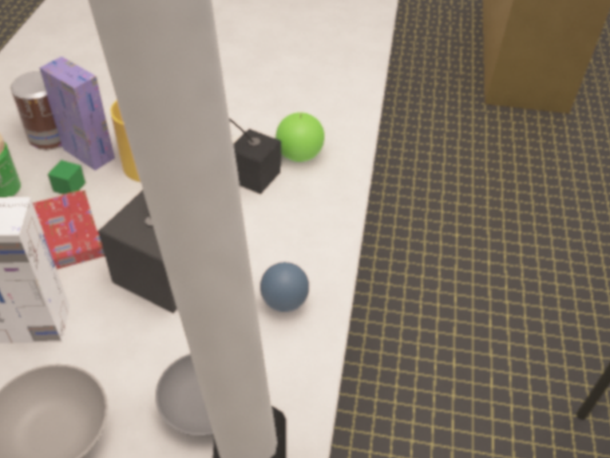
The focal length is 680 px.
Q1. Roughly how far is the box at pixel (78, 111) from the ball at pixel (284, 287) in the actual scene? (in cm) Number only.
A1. 42.8

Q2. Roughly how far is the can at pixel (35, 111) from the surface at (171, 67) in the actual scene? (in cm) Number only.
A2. 84.0

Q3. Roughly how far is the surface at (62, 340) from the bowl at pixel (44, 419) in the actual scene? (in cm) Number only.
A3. 11.4

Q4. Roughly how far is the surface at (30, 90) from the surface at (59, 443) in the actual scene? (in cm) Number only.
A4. 56.8

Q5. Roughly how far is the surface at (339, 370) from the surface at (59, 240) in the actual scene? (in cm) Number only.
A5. 43.7

